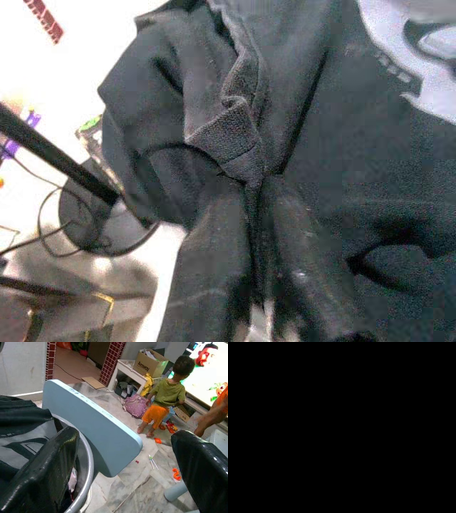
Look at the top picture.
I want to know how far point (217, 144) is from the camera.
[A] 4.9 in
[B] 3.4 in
B
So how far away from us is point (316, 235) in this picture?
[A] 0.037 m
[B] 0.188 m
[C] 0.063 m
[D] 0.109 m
C
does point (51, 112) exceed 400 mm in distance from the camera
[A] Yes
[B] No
A
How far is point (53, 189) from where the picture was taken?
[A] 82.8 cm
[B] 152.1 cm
A
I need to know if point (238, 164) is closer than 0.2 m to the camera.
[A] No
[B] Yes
B
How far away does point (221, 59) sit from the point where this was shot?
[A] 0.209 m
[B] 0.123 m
B
